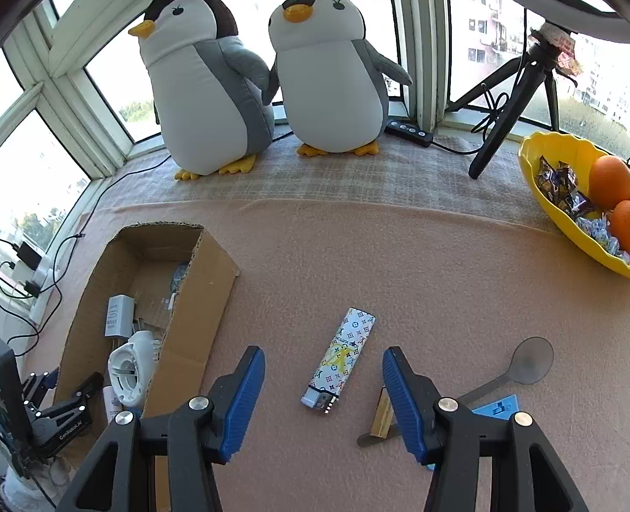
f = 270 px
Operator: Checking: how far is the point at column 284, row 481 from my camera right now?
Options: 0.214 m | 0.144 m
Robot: 0.144 m
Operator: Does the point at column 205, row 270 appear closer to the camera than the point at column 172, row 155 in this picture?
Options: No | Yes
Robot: Yes
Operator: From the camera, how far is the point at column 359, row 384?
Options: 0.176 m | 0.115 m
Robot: 0.176 m
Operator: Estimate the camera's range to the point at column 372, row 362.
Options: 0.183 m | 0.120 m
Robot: 0.183 m
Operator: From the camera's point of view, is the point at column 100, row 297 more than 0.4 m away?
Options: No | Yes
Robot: No
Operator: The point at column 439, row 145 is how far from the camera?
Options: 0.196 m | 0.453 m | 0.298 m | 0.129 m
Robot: 0.298 m
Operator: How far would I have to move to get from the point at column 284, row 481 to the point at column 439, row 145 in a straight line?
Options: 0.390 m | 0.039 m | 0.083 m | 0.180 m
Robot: 0.390 m
